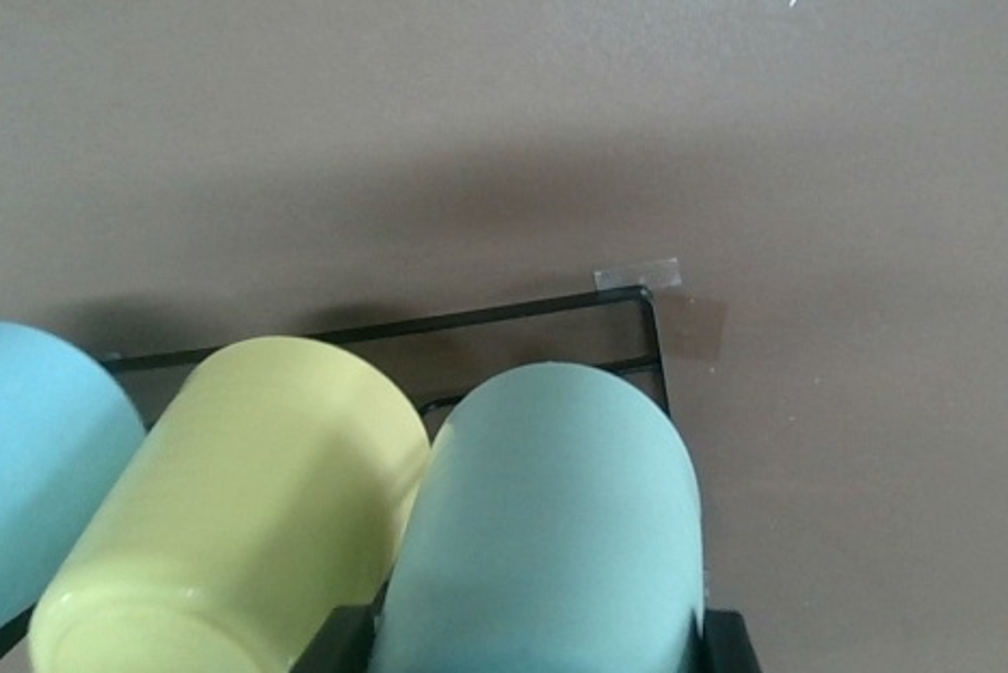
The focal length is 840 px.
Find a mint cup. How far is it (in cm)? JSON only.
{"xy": [535, 635], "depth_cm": 12.0}
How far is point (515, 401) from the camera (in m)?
0.177
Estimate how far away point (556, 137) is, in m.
0.283
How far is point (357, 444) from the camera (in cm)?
20.9
